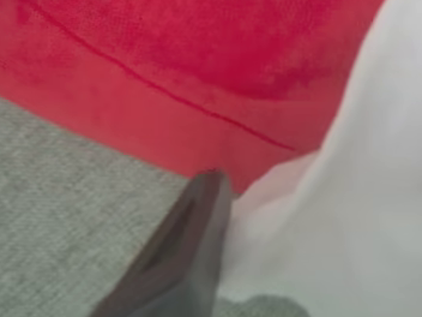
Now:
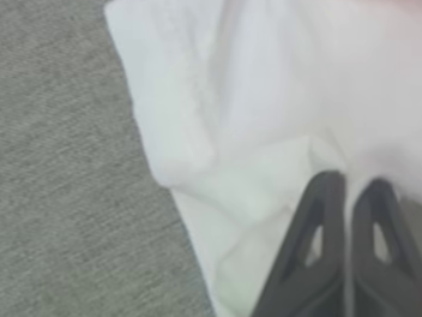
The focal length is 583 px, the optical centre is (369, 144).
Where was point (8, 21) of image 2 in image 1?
out of view
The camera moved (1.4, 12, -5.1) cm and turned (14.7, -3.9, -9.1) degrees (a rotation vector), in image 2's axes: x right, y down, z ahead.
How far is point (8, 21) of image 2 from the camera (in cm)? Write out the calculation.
Match in image 1: out of view, so can't triangulate
Estimated depth ≈ 15.7 cm
